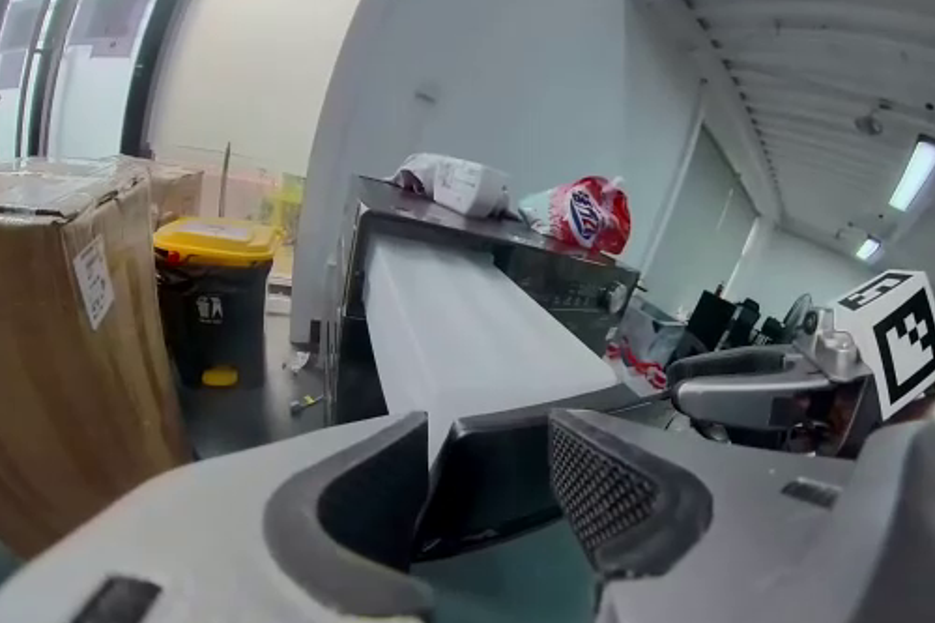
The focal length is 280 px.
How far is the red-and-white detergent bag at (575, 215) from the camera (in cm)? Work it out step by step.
Real size: about 27.0 cm
Endpoints: (520, 215), (629, 215)
Size in the image = 629 - 520 = 109 px
Depth = focal length * real size / size in the image = 280 * 27.0 / 109 = 69.4 cm
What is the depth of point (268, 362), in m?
0.957
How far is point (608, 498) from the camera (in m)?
0.070
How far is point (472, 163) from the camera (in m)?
0.483
